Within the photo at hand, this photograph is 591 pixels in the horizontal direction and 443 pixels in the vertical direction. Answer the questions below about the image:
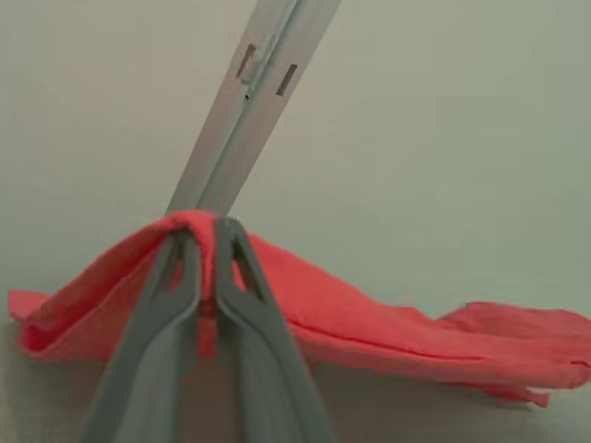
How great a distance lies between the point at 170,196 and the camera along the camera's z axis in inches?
19.87

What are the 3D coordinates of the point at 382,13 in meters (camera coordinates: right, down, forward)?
(0.087, -0.212, 0.494)

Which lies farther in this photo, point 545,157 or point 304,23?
point 545,157

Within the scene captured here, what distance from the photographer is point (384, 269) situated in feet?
2.357

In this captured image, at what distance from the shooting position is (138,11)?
38.8 centimetres

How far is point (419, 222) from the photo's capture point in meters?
0.691

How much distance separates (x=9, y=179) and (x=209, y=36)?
24.3 cm

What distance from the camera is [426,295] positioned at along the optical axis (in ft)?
2.615

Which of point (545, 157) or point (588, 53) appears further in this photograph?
point (545, 157)

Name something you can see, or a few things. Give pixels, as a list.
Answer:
- red garment (363, 332)

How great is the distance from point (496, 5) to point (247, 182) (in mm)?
328

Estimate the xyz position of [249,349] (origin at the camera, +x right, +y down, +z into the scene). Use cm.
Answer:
(-0.7, 2.0, 7.4)

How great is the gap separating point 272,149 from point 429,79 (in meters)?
0.194

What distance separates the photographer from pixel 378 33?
0.504m

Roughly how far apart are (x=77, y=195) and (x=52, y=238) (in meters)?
0.060

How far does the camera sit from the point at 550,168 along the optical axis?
740 mm

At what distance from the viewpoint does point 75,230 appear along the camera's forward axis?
1.561ft

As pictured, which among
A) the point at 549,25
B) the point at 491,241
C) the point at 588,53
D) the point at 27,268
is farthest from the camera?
the point at 491,241
